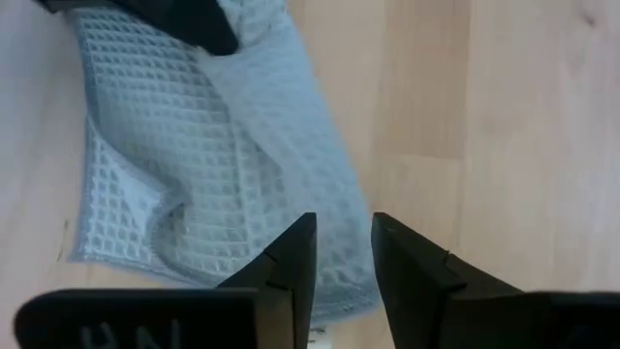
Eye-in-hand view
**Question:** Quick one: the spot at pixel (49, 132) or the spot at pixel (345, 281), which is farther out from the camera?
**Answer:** spot at pixel (49, 132)

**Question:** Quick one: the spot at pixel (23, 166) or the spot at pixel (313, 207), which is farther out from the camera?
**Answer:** spot at pixel (23, 166)

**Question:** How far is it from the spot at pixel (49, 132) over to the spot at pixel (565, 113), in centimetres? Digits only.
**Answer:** 29.5

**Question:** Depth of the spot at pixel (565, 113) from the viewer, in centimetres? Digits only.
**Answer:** 17.2

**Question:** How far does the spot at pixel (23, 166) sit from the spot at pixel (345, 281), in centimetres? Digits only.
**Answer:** 19.2

